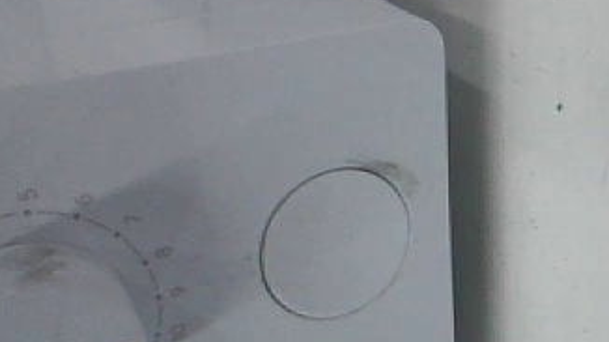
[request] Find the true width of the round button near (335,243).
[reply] About 3.5 cm
